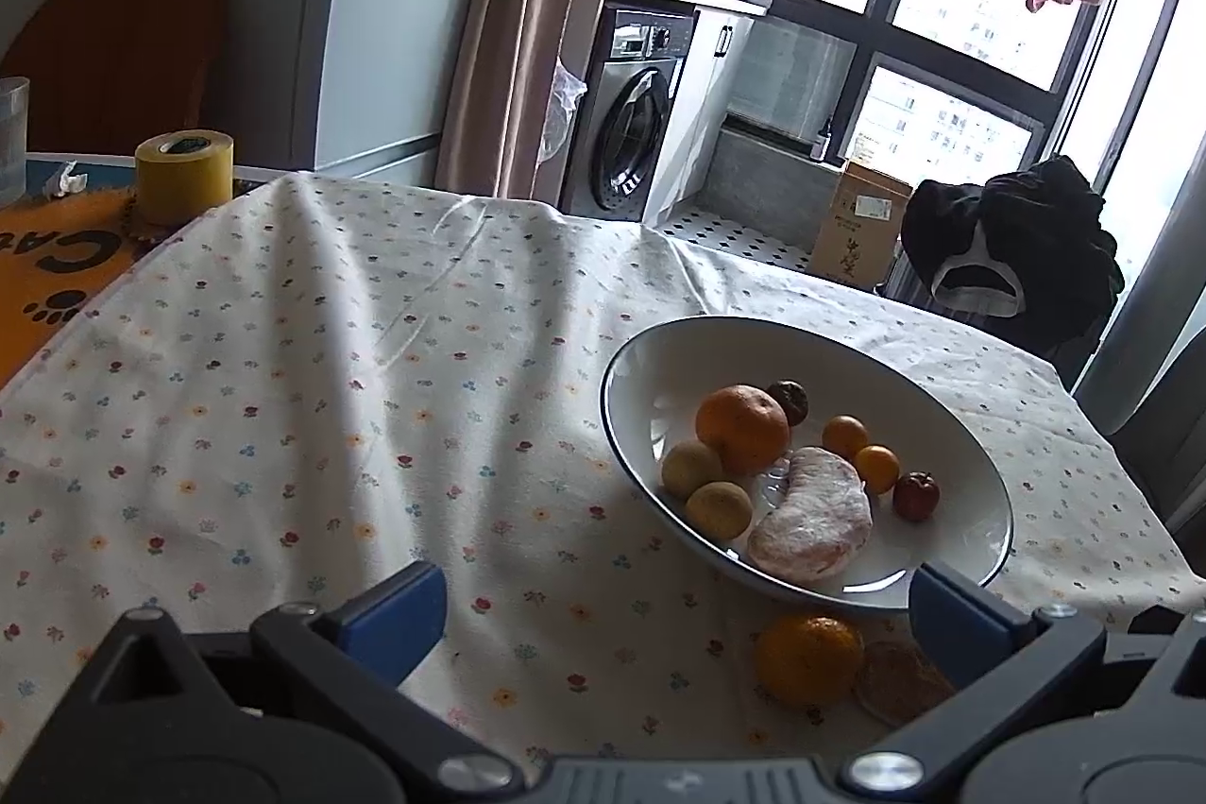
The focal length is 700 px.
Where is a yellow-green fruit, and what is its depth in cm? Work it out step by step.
Location: (718, 509)
Endpoints: (698, 488), (741, 532)
Size in the image = sqrt((741 - 698)**2 + (532 - 488)**2) = 62 px
Physical size ~ 2.6 cm
Depth = focal length * physical size / size in the image = 700 * 2.6 / 62 = 29.4 cm
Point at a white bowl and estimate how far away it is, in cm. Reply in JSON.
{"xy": [660, 377], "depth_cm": 35.5}
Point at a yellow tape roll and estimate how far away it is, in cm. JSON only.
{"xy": [182, 172], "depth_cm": 38.4}
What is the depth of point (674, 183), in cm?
256.0
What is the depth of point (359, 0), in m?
0.812
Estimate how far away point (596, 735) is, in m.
0.215
